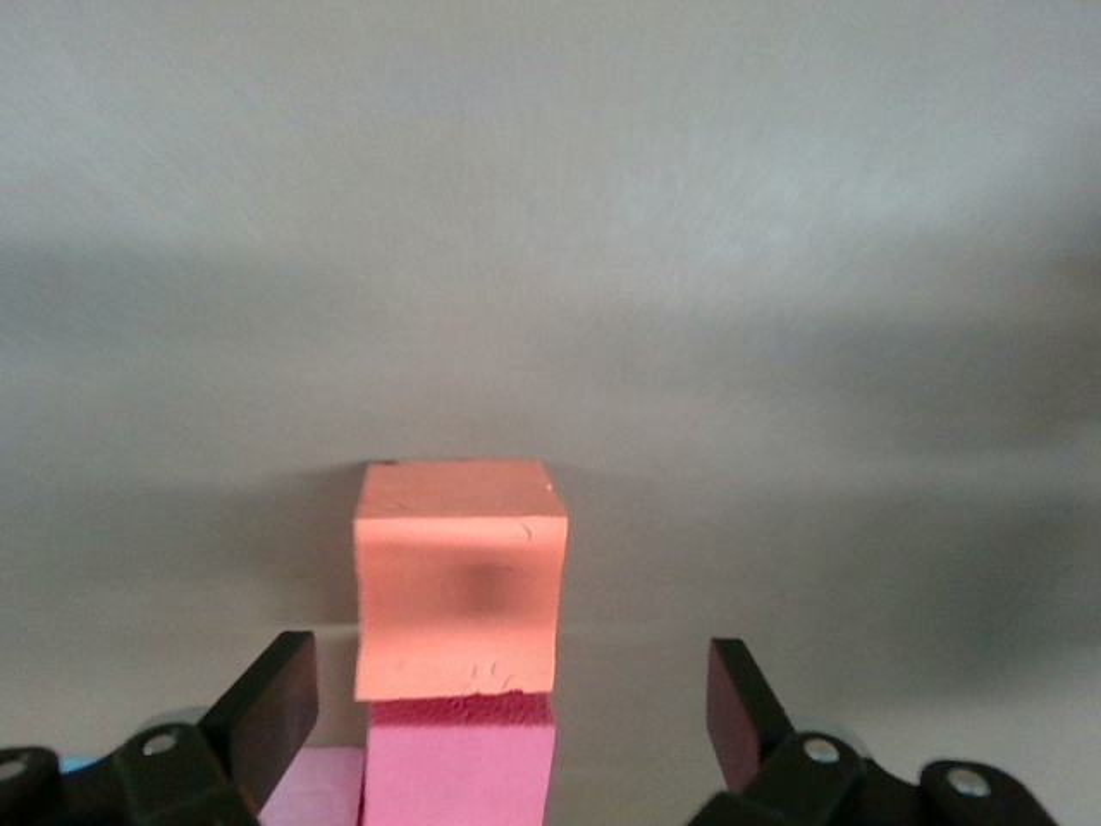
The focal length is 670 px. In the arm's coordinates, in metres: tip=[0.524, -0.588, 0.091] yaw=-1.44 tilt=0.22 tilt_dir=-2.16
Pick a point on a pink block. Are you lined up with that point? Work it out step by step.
Pink block: pixel (460, 766)
Spot straight below the gripper: (501, 601)
Offset right in the image ~ -0.016 m
Offset up in the image ~ -0.058 m
Image right, in the arm's axes = (cos(yaw), sin(yaw)) = (cos(-1.44), sin(-1.44)) = (0.130, -0.991)
Image up, in the arm's axes = (-sin(yaw), cos(yaw)) = (0.991, 0.130)
Move = offset right * image right + offset up * image up = -0.016 * (0.130, -0.991) + (-0.058) * (0.991, 0.130) = (-0.060, 0.008) m
Target = tip + move = (0.524, -0.588) + (-0.060, 0.008) = (0.464, -0.580) m
Distance to move = sqrt((-0.060)**2 + 0.008**2) = 0.061 m
Lined up (within 0.02 m)? 0.061 >= 0.02, so no
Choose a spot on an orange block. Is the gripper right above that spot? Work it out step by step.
Orange block: pixel (460, 575)
Spot straight below the gripper: (501, 601)
Offset right in the image ~ -0.012 m
Offset up in the image ~ 0.010 m
Image right, in the arm's axes = (cos(yaw), sin(yaw)) = (cos(-1.44), sin(-1.44)) = (0.130, -0.991)
Image up, in the arm's axes = (-sin(yaw), cos(yaw)) = (0.991, 0.130)
Move = offset right * image right + offset up * image up = -0.012 * (0.130, -0.991) + 0.010 * (0.991, 0.130) = (0.008, 0.013) m
Target = tip + move = (0.524, -0.588) + (0.008, 0.013) = (0.532, -0.575) m
Distance to move = sqrt(0.008**2 + 0.013**2) = 0.015 m
Lined up (within 0.02 m)? 0.015 < 0.02, so yes
